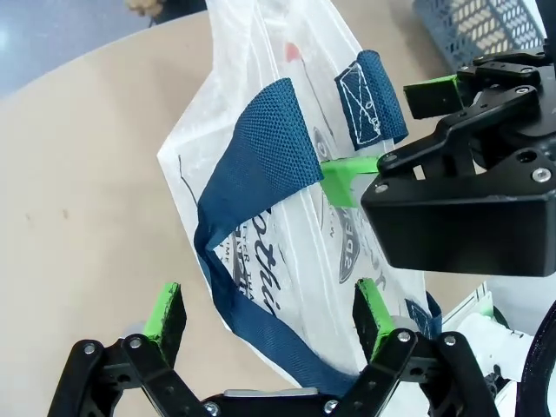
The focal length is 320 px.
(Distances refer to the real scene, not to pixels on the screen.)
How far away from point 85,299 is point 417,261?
39.3 cm

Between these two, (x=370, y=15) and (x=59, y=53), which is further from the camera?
(x=59, y=53)

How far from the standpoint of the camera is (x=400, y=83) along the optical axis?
1.467 feet

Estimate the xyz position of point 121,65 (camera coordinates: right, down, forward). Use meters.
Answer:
(-0.201, -0.189, 0.339)

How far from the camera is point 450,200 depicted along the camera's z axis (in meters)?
0.074

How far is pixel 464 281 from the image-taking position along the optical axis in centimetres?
50.2

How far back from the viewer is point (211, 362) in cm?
38.7

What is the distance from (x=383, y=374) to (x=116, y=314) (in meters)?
0.370

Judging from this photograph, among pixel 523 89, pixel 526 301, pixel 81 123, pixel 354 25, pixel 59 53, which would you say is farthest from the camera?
pixel 59 53

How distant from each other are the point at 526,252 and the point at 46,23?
5.524 feet

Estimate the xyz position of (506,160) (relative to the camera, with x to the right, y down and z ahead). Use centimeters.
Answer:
(6.6, -1.5, 7.3)

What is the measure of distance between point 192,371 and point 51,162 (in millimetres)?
331

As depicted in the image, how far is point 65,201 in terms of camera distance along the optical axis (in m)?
0.330

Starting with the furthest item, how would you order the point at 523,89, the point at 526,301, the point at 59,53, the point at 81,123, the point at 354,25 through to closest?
the point at 59,53
the point at 526,301
the point at 354,25
the point at 81,123
the point at 523,89

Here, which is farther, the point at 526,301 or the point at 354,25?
the point at 526,301

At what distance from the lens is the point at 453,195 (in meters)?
0.075

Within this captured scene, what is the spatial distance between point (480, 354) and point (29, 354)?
88.1 centimetres

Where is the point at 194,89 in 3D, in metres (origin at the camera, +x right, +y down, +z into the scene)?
(-0.105, -0.156, 0.367)

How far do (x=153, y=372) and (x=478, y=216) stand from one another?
3.99 inches

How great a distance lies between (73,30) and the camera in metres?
1.008

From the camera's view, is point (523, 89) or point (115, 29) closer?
point (523, 89)

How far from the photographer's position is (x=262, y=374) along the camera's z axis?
0.407 metres

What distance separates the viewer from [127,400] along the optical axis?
1.170 ft
